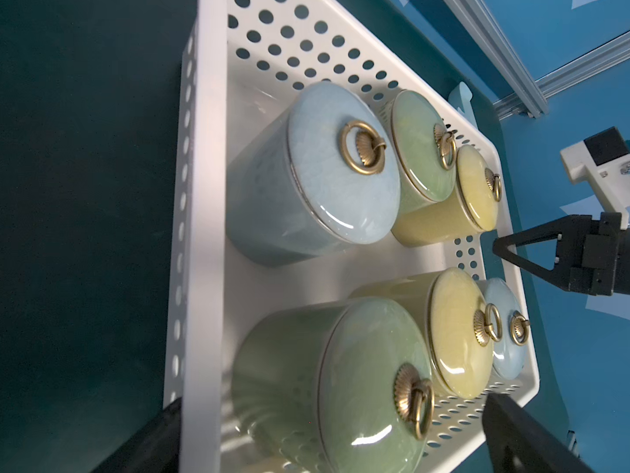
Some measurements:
<question>Suppose each object is pasted where the other one was. Is the pale blue canister at (511, 348) now to the left or right of the grey-blue tea canister at (313, 177)?</question>
<answer>left</answer>
<question>To increase the gap between the pale blue canister at (511, 348) and the grey-blue tea canister at (313, 177) by moving only the pale blue canister at (511, 348), do I sweep it right or left in the image?</question>
<answer>right</answer>
<question>In a depth map from this camera where larger values mean farther, would the grey-blue tea canister at (313, 177) have a larger value than the pale blue canister at (511, 348)?</question>
<answer>no</answer>
<question>After turning the picture upside down, would the green canister at (333, 395) end up nearer the top edge than the grey-blue tea canister at (313, 177)?</question>
<answer>yes</answer>
<question>Assuming identical actual sizes, which would cover fewer pixels: the pale blue canister at (511, 348) or the grey-blue tea canister at (313, 177)?</question>
<answer>the pale blue canister</answer>
